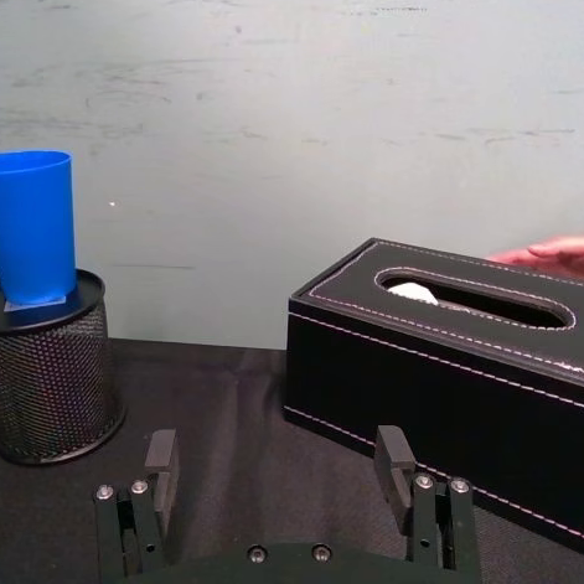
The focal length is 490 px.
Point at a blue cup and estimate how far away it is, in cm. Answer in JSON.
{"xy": [16, 192], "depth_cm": 25.3}
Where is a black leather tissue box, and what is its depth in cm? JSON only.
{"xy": [505, 378], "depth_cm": 22.9}
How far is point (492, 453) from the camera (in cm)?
24.9
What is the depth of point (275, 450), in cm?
30.8
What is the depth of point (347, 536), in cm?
25.1
